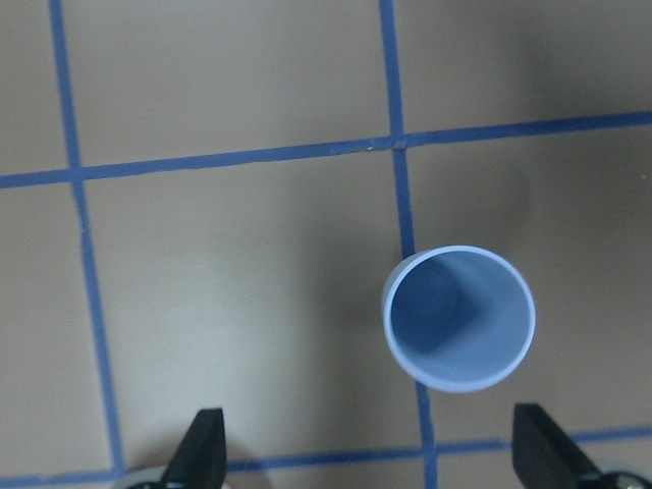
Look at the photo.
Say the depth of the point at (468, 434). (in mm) 354
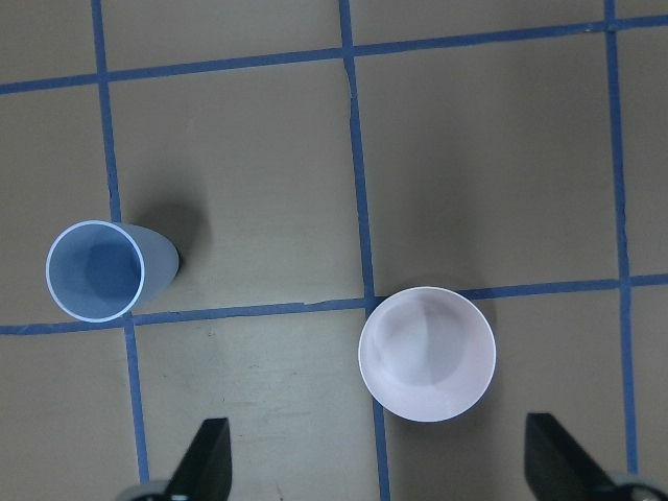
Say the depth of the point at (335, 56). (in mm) 454
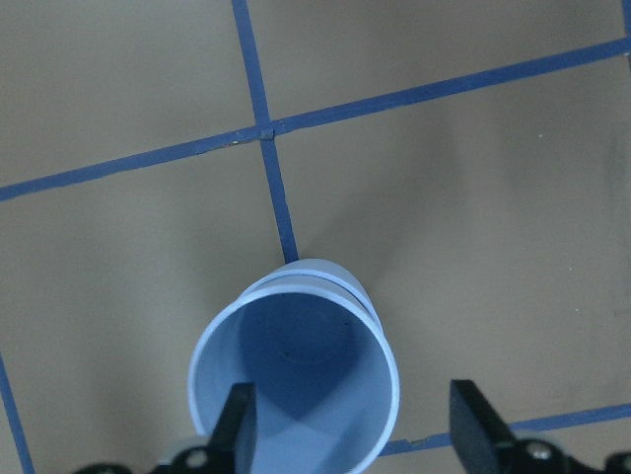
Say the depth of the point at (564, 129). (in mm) 293
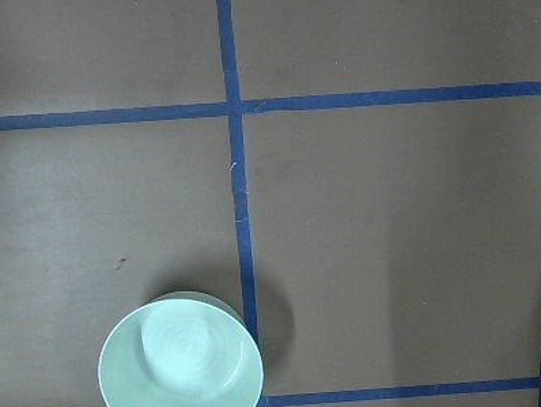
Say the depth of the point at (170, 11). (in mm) 439
